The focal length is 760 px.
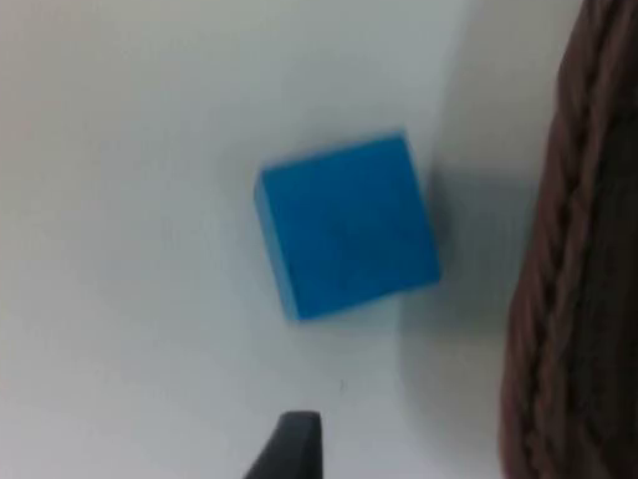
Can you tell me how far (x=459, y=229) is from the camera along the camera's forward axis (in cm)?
29.9

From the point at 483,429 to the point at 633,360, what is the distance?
0.063 m

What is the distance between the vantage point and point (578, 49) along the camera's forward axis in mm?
244

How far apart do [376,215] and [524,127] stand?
96mm

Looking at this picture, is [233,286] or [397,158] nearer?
[397,158]

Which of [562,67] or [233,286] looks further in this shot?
[233,286]

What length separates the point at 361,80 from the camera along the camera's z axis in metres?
0.299

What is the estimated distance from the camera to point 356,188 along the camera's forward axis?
245mm

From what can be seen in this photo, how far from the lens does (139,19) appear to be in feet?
0.951

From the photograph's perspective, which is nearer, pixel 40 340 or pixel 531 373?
pixel 531 373

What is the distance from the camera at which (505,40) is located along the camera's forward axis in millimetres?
308

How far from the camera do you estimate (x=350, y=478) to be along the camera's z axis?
11.21 inches

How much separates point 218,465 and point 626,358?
0.521ft

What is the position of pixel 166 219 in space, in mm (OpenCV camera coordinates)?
(-57, -7, 285)

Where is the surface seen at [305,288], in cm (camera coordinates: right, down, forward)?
(-0.4, 1.5, 24.0)

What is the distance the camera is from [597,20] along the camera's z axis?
244 millimetres

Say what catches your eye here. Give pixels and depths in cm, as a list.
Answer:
- blue cube (346, 225): 24.4 cm
